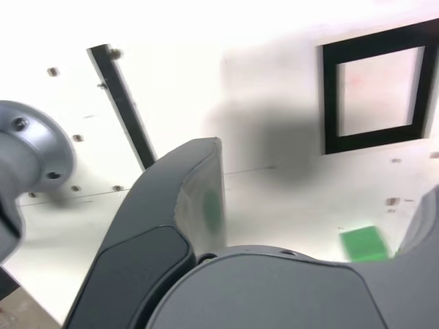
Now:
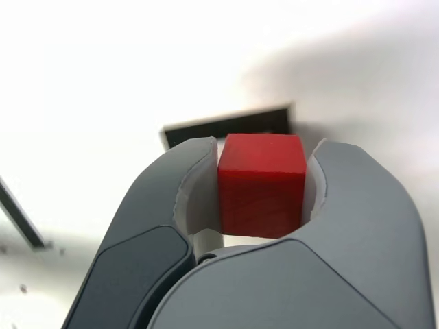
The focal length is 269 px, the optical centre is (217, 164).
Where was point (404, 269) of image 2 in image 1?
out of view
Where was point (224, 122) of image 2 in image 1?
[383, 37]
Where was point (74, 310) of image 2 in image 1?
on the gripper
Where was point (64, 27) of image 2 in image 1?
out of view
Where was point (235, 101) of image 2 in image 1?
[399, 15]
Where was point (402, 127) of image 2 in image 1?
out of view
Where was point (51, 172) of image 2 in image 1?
[193, 99]
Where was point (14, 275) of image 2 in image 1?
hidden
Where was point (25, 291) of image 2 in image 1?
hidden
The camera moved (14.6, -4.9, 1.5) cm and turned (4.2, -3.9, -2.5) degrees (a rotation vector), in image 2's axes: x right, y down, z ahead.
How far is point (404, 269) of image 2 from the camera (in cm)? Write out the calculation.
Same point in image 1: out of view, so can't triangulate
Estimated depth ≈ 5.5 cm
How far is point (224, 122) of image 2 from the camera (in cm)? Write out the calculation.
Same point in image 1: (383, 37)
Lens distortion: small
Corrected for the turn = (383, 37) rotated by (-4.2, 3.9, 2.5) degrees = (409, 63)
Shift in x = 409 - 224 = 185 px
Pixels from centre = 409 - 217 = 192 px
Depth = (focal length · move right - pixels from centre · move ahead) / shift = (269 · 14.6 - 192 · 1.5) / 185 = (3927.4 - 288) / 185 = 3639.4 / 185 = 19.7 cm
